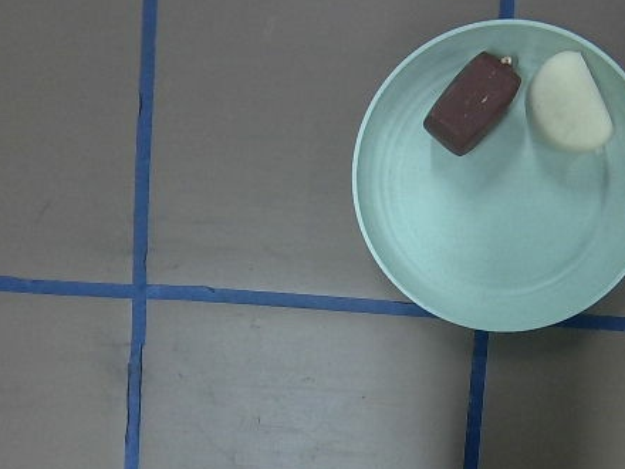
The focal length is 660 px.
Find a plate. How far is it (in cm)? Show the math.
Location: (507, 235)
Opposite edges: (507, 20), (507, 330)
Apparent span = 330 - 20 = 310 px
Real span ≈ 20.0 cm
Distance = focal length × real span / apparent span = 660 × 20.0 / 310 = 42.6 cm
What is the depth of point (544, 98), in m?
0.410
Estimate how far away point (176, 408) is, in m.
0.469
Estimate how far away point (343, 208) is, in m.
0.456
